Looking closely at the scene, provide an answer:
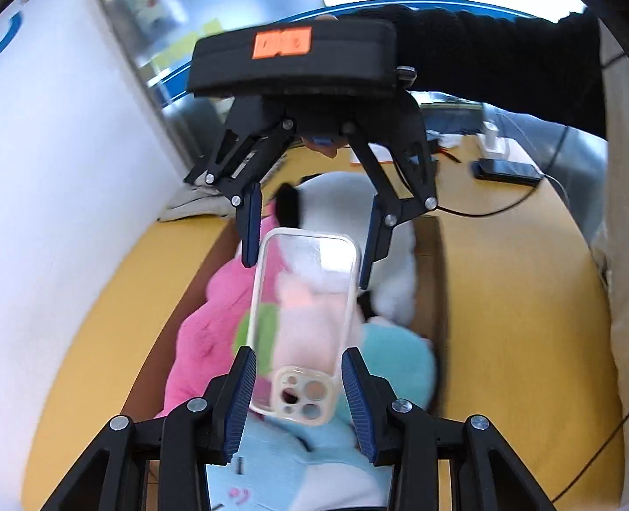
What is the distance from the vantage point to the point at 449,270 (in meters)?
0.366

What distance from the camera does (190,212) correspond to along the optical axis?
2.208 ft

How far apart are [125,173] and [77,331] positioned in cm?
49.3

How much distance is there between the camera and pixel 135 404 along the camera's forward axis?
0.802 feet

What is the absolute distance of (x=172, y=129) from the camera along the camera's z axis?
31.65 inches

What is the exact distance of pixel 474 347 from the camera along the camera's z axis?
0.275 m

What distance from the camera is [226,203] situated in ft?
2.037

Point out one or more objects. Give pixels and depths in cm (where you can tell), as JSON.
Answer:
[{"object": "dark phone", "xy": [505, 170], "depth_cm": 48.4}, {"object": "white wall", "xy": [39, 201]}]

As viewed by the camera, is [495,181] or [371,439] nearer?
[371,439]

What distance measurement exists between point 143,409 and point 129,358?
20.8 cm

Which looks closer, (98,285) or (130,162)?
(98,285)

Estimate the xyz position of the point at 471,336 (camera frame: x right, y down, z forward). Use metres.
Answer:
(0.200, 0.096, 0.286)

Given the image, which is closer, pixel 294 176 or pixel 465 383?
pixel 465 383

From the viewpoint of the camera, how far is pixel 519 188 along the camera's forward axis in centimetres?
45.6

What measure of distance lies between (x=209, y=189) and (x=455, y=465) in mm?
743

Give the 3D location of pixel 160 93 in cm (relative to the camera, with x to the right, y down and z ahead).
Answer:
(-53.0, -60.2, 72.0)

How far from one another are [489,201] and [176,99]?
101.1 cm

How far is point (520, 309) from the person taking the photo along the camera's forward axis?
0.939 feet
